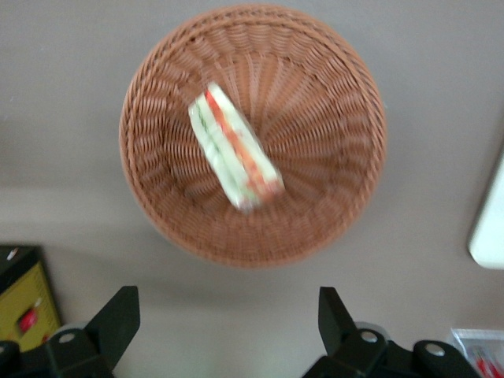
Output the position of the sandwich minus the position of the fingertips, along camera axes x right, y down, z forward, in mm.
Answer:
(-6, -95, 131)
